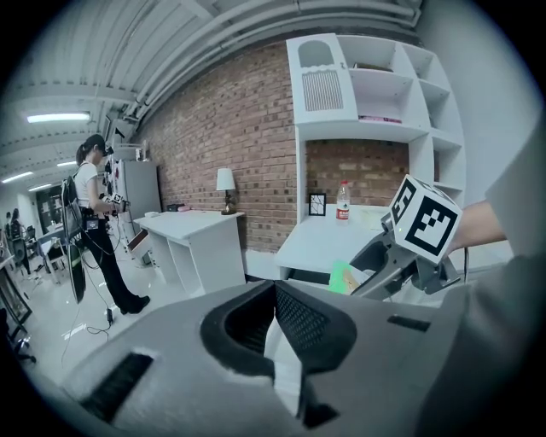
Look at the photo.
- What's the z-distance of the surface at column 153, row 218 from the camera, in cm? Leave out the unit.
= 110.3
- I want to know how far the surface at column 290, row 158 is from the camera. Measure in cm. Leave out the unit.
= 89.7
- distance camera the surface at column 199, row 229
Measure in cm. Leave out the unit.
= 72.5
- Along the viewing direction, how far away is the surface at column 188, row 215, in cm? Leave out the unit.
= 112.6
- Of the surface at column 345, row 139 and the surface at column 220, row 131, is the latter farther from the camera? True or false?
= True.
- how far between the surface at column 273, row 135 and the surface at column 345, row 139
Measure in cm. Leave out the unit.
= 52.2
- How distant is the surface at column 199, row 229 from the surface at column 290, row 158, in cm? Leave out the unit.
= 79.1
- Find the real distance, not the image one, between the surface at column 188, row 215 and the surface at column 220, row 131. Measure in cm. Leave out the unit.
= 87.2
